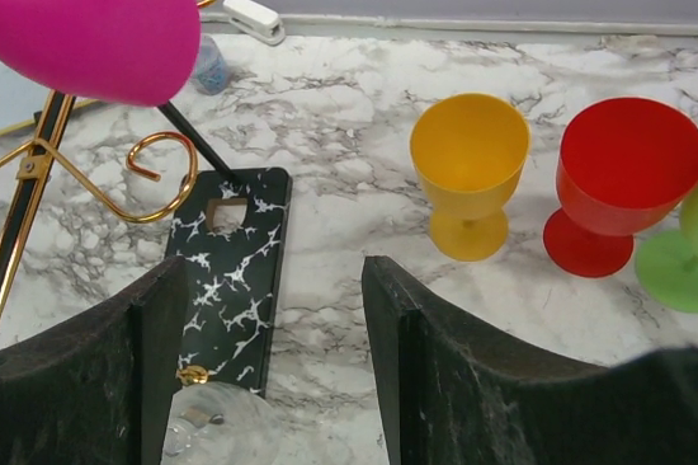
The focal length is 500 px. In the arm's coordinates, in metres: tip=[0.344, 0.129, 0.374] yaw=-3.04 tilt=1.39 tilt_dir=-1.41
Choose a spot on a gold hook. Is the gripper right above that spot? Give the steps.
Gold hook: at (29, 169)
Where the gripper would land: (407, 404)
Error right in the image ≈ -0.189 m
Error up in the image ≈ 0.115 m
Image right, in the arm's axes = (cos(yaw), sin(yaw)) = (cos(-3.04), sin(-3.04)) = (-0.995, -0.101)
Image up, in the arm's axes = (-sin(yaw), cos(yaw)) = (0.101, -0.995)
Move = error right * image right + error up * image up = -0.189 * (-0.995, -0.101) + 0.115 * (0.101, -0.995) = (0.200, -0.095) m
Goal = tip + move = (0.344, 0.129) + (0.200, -0.095) = (0.544, 0.034) m
Distance to move = sqrt(0.200^2 + (-0.095)^2) = 0.221 m
Lined up (within 0.02 m)? 0.221 >= 0.02, so no
